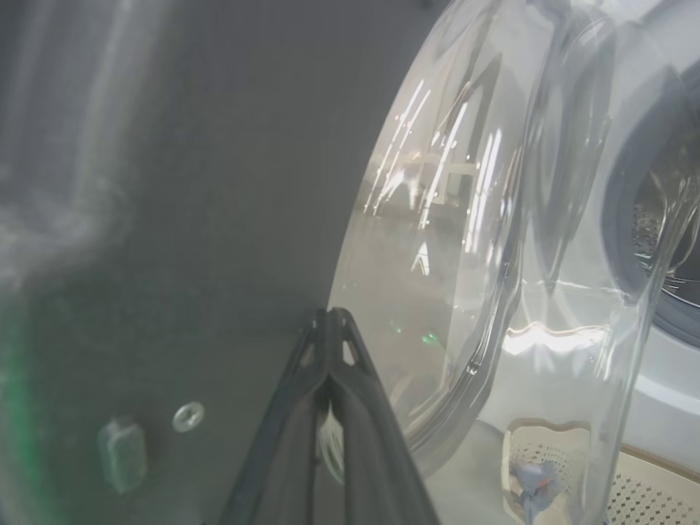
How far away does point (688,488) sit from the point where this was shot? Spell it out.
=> forty-five centimetres
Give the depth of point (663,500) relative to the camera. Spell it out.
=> forty-seven centimetres
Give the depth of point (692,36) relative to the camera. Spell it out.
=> twenty-nine centimetres
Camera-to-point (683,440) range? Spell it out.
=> forty-five centimetres
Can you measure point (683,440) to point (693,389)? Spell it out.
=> seven centimetres
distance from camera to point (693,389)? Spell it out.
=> forty-three centimetres
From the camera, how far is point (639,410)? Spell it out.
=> forty-six centimetres
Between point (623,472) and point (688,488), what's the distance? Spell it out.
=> seven centimetres
